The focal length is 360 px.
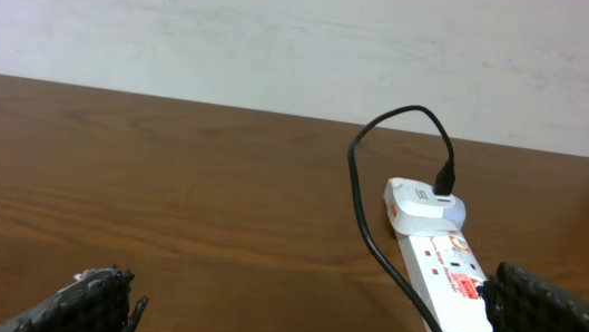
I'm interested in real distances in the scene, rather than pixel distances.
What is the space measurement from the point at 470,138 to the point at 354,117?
209mm

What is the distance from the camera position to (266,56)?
56.8cm

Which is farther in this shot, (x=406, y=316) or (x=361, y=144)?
(x=361, y=144)

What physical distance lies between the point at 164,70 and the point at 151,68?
0.020 meters

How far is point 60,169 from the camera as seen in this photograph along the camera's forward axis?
402 millimetres

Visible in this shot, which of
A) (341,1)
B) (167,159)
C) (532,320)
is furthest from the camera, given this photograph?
(341,1)

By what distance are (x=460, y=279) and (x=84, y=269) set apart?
1.022 feet

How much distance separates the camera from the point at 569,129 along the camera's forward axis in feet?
2.001

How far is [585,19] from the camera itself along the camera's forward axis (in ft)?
1.714

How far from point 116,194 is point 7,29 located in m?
0.392

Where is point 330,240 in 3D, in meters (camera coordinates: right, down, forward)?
(0.036, 0.074, 0.358)

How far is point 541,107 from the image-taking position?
593mm

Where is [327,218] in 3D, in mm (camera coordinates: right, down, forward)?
(36, 57, 387)

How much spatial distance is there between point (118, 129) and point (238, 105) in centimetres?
19.4

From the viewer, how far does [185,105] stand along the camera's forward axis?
590 mm

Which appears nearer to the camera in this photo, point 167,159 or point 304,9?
point 167,159

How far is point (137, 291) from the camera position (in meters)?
0.280

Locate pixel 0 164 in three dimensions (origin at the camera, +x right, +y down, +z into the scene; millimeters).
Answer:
(-321, -2, 397)

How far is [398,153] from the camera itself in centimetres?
55.5

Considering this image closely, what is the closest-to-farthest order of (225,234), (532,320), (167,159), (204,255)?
(532,320) → (204,255) → (225,234) → (167,159)

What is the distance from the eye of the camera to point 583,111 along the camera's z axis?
23.33 inches

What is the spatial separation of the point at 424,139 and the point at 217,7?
0.393m

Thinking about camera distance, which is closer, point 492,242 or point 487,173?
point 492,242
